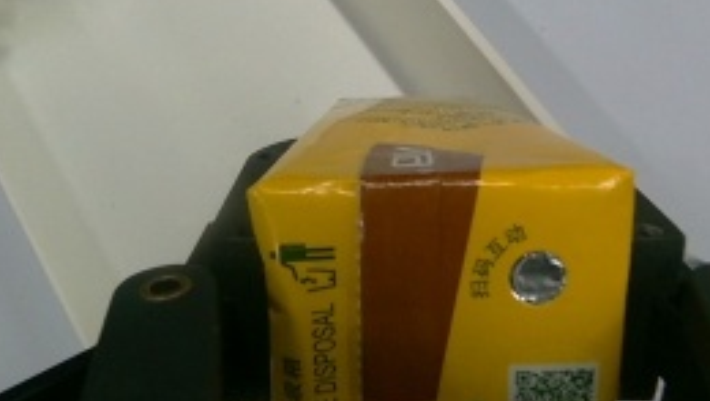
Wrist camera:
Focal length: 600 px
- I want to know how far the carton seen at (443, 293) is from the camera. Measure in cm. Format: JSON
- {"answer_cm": 7.0}
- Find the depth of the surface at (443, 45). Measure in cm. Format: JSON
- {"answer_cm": 24.3}
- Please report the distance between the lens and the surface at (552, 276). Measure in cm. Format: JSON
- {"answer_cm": 6.9}
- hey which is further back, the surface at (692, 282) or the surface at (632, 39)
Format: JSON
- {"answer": "surface at (632, 39)"}
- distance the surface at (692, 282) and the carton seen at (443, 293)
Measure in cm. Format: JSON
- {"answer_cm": 3.2}
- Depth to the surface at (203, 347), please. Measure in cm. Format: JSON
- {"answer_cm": 6.4}
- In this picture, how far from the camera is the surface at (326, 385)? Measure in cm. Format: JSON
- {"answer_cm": 7.4}
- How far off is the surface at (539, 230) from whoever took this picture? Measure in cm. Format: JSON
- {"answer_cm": 6.7}
